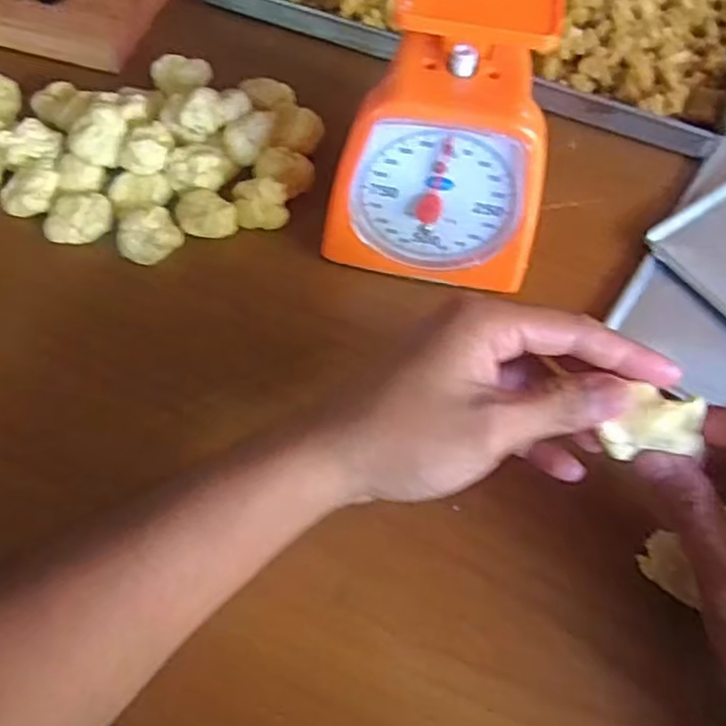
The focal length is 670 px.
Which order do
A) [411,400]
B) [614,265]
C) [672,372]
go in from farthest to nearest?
[614,265], [672,372], [411,400]

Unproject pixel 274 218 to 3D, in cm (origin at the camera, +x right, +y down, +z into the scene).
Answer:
(-5.8, -9.4, 42.7)

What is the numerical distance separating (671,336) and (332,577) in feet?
0.823

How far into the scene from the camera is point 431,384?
266 mm

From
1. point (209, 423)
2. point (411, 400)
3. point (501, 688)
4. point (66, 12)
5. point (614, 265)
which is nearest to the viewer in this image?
point (411, 400)

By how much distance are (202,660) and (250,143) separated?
0.311 metres

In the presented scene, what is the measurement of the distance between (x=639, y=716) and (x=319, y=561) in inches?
6.41

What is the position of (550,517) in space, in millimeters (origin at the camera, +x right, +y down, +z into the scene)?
(96, 80, 362)

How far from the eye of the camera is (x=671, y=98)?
1.623 feet

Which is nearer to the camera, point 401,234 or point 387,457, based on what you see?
point 387,457

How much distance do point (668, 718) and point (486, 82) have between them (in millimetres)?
319

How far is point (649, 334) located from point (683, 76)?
21.9 cm

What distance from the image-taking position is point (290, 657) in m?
0.337

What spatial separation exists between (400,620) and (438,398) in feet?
0.467

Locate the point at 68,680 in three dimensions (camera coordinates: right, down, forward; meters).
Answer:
(-0.115, 0.123, 0.254)

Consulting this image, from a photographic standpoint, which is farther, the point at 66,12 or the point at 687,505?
the point at 66,12

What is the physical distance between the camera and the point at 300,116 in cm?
45.6

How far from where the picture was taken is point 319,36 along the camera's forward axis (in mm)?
522

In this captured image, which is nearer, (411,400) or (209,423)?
(411,400)

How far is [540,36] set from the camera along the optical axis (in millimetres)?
312

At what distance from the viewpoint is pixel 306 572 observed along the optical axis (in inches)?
13.71

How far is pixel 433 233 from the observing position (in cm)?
40.5

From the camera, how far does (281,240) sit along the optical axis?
1.422ft
